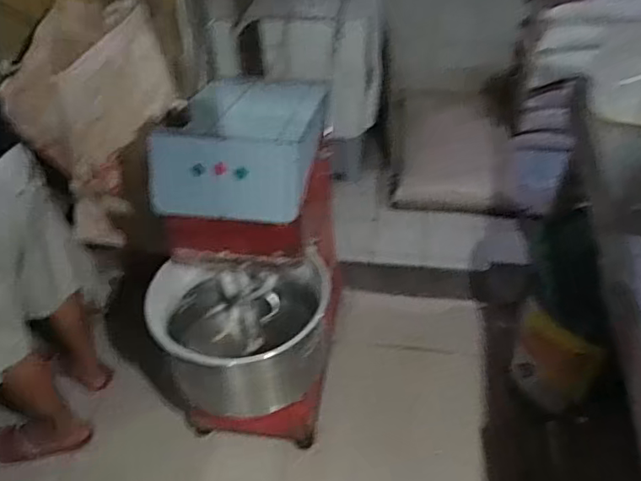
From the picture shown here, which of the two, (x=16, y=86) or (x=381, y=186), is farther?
(x=381, y=186)

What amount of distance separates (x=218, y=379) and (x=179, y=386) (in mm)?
108

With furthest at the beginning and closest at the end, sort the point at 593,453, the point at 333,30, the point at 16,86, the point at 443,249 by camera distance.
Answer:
the point at 443,249, the point at 333,30, the point at 16,86, the point at 593,453

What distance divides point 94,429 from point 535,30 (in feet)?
7.826

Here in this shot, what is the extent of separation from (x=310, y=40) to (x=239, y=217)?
3.532 ft

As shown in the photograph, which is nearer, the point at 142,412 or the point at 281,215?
the point at 281,215

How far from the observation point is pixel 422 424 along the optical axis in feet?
5.143

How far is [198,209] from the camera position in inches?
47.63

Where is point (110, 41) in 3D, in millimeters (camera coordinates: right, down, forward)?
(-502, -475, 1363)

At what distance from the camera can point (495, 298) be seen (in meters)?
1.864

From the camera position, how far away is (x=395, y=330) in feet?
5.373

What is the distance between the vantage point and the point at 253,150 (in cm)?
113.6

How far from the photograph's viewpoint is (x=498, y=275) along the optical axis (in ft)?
6.062

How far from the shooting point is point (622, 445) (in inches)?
39.92

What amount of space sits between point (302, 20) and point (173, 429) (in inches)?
56.15

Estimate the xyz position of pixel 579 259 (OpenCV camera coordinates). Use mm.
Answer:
(603, 44, 1285)

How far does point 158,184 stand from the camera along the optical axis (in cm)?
119.8

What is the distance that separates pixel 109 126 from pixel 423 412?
1142 millimetres

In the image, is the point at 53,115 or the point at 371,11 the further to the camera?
the point at 371,11

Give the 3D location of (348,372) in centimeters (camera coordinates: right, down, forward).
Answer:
(8.3, 38.5, 163.5)

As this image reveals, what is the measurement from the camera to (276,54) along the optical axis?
6.901 ft

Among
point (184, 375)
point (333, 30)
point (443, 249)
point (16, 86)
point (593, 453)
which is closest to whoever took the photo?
point (593, 453)

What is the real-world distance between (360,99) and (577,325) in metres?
1.383
